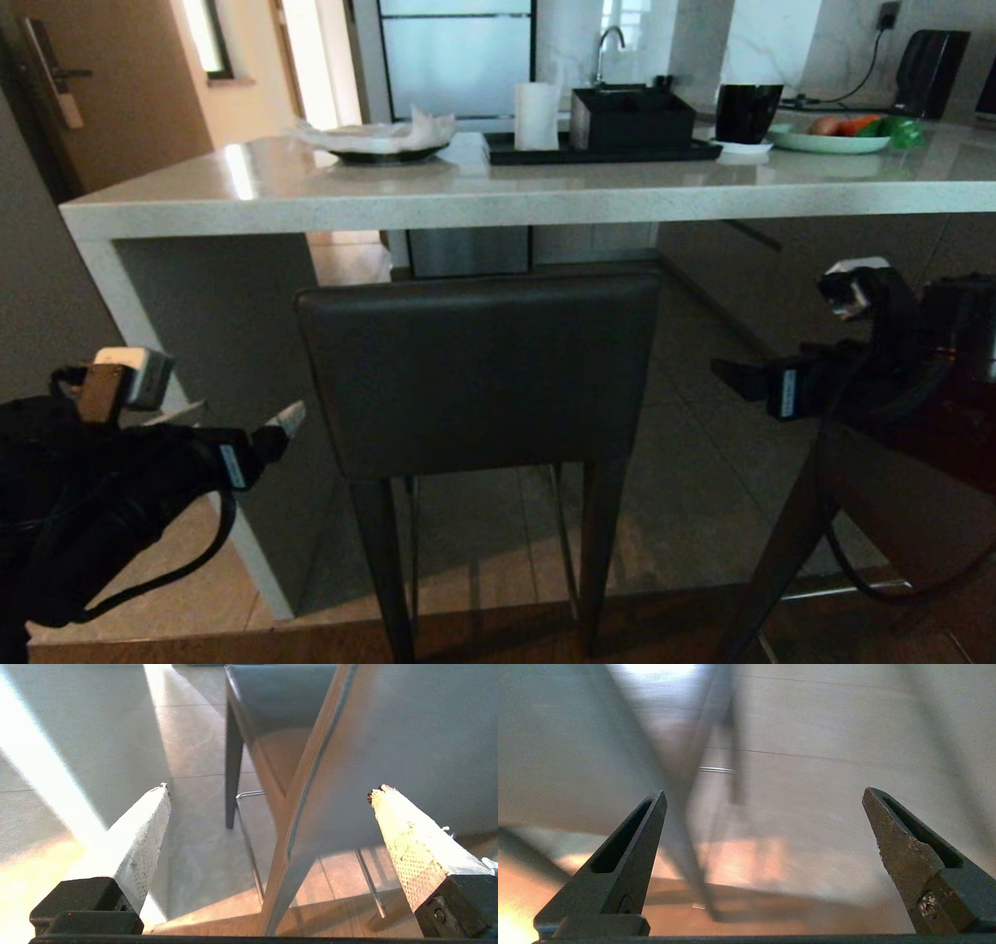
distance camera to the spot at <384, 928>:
73.3 cm
